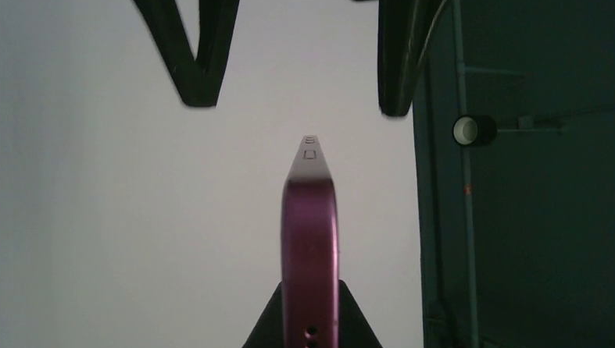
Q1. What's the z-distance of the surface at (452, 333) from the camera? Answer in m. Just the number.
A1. 2.265

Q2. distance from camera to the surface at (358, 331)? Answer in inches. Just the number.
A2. 2.5

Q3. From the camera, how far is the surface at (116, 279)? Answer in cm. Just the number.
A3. 45.4

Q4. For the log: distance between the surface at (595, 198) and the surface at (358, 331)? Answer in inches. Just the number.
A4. 95.0

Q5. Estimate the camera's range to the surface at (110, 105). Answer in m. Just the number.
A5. 0.456

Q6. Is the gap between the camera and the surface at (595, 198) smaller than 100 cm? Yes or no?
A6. No.

